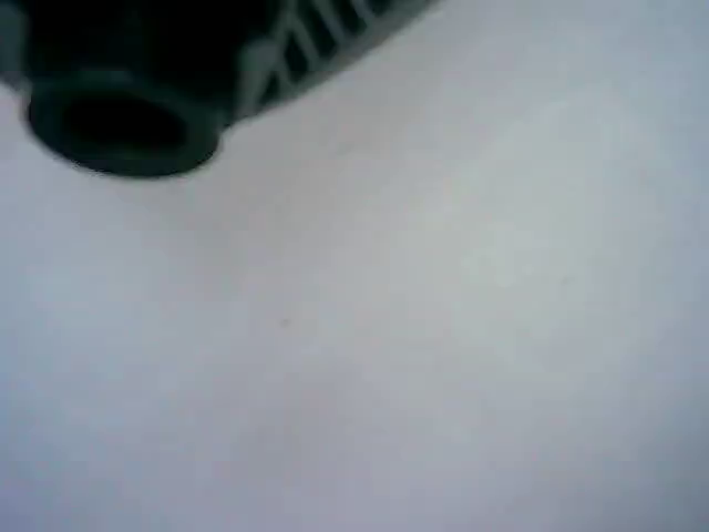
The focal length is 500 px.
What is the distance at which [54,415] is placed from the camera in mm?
194

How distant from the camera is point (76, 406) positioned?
0.195 m

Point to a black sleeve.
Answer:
[116, 121]

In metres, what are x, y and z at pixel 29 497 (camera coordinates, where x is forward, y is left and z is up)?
(0.186, 0.118, -0.089)

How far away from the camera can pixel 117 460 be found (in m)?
0.193

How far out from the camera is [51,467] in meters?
0.190

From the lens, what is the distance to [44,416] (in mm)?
194

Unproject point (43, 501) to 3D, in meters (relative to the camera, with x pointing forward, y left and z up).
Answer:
(0.186, 0.113, -0.090)

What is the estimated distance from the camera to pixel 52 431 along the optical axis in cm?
19.3

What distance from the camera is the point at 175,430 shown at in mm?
197

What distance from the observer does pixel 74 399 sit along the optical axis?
7.71 inches
